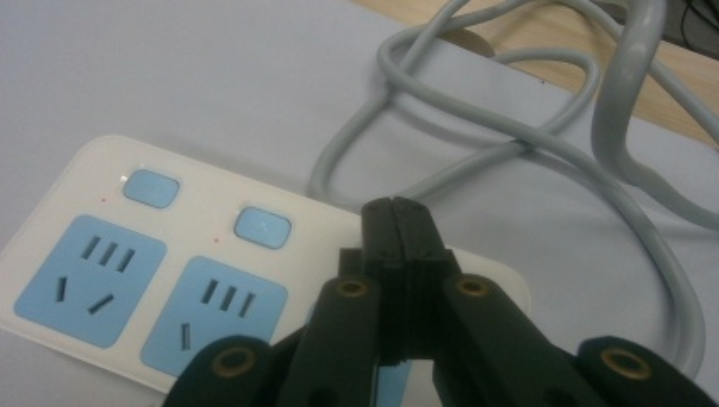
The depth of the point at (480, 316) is 6.3cm.
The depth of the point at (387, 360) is 8.1cm.
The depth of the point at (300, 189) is 16.3cm.
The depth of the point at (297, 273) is 11.8cm.
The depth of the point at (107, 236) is 12.0cm.
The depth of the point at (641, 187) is 11.4cm.
